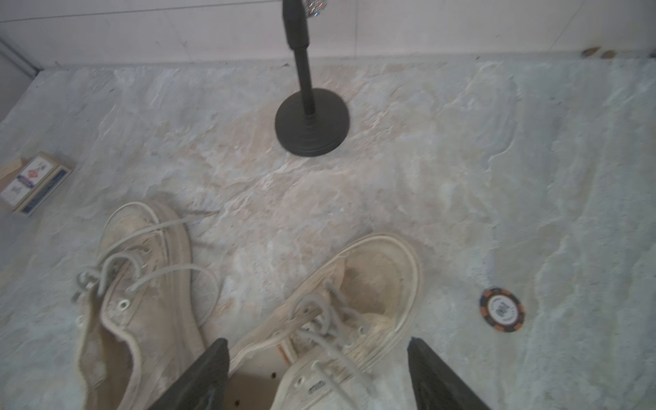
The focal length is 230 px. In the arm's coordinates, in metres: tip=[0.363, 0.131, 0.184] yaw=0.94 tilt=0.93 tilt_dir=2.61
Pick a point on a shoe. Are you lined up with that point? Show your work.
Shoe: at (340, 322)
Spot straight below the gripper: (336, 344)
Gap right in the image ≈ 0.005 m
Gap up in the image ≈ 0.016 m
Image right, in the arm's axes = (cos(yaw), sin(yaw)) = (cos(0.94), sin(0.94)) = (0.590, 0.808)
Image up, in the arm's axes = (-sin(yaw), cos(yaw)) = (-0.808, 0.590)
Move = gap right × image right + gap up × image up = 0.005 × (0.590, 0.808) + 0.016 × (-0.808, 0.590) = (-0.010, 0.013) m
Target = tip + move = (0.363, 0.131) + (-0.010, 0.013) = (0.353, 0.144) m
Distance to move = √((-0.010)² + 0.013²) = 0.016 m
Lined up (within 0.02 m)? 0.016 < 0.02, so yes
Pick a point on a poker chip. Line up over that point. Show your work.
Poker chip: at (502, 309)
Spot straight below the gripper: (336, 344)
Gap right in the image ≈ 0.170 m
Gap up in the image ≈ 0.030 m
Image right, in the arm's axes = (cos(yaw), sin(yaw)) = (cos(0.94), sin(0.94)) = (0.590, 0.808)
Image up, in the arm's axes = (-sin(yaw), cos(yaw)) = (-0.808, 0.590)
Move = gap right × image right + gap up × image up = 0.170 × (0.590, 0.808) + 0.030 × (-0.808, 0.590) = (0.076, 0.155) m
Target = tip + move = (0.363, 0.131) + (0.076, 0.155) = (0.439, 0.286) m
Distance to move = √(0.076² + 0.155²) = 0.173 m
Already lined up (within 0.02 m)? 0.173 ≥ 0.02, so no
